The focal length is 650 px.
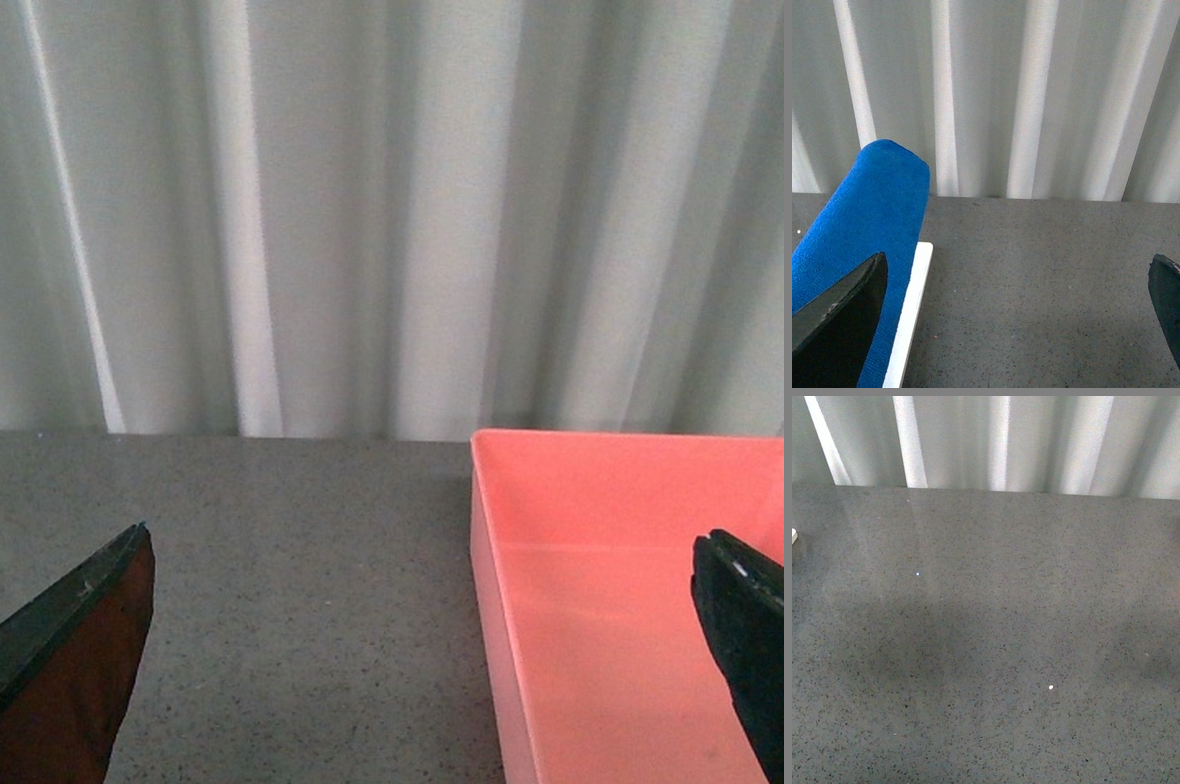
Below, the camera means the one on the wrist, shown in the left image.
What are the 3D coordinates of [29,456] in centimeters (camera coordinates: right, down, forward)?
(-35.2, 6.3, 61.1)

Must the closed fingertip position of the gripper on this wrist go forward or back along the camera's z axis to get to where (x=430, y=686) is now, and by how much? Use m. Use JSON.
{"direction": "forward", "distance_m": 0.304}

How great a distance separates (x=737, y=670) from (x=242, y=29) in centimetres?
50.9

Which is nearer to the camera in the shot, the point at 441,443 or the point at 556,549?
the point at 556,549

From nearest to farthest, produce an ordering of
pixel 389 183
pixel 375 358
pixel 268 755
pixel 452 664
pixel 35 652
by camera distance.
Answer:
pixel 35 652 → pixel 268 755 → pixel 452 664 → pixel 389 183 → pixel 375 358

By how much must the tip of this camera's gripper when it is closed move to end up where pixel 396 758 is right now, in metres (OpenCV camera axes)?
(0.000, 0.183, 0.261)

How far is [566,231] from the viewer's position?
593mm

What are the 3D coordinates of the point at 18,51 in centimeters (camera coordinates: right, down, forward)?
(-30.2, -27.6, 50.9)

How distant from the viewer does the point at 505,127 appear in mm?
517

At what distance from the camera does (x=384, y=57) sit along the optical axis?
0.512 meters

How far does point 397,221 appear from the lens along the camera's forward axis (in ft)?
1.886

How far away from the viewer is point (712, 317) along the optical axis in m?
0.637

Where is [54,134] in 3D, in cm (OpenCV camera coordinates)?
(-26.7, -20.4, 50.1)

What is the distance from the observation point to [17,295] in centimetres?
60.7

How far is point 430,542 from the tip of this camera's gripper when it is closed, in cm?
43.4

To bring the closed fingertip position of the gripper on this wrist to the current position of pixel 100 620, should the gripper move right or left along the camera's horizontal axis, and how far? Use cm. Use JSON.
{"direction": "left", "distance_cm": 3.9}

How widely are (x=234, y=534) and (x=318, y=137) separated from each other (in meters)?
0.330

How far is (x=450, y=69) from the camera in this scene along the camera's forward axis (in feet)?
1.631

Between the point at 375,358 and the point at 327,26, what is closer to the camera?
the point at 327,26

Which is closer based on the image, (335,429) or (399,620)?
(399,620)

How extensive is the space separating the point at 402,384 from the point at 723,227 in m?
0.321

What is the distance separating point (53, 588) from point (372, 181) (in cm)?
52.5

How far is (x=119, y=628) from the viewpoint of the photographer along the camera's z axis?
0.084m

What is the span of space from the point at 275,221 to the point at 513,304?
0.233 meters

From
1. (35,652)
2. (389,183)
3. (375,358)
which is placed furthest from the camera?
(375,358)

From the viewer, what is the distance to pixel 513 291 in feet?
2.004

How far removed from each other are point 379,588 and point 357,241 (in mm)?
302
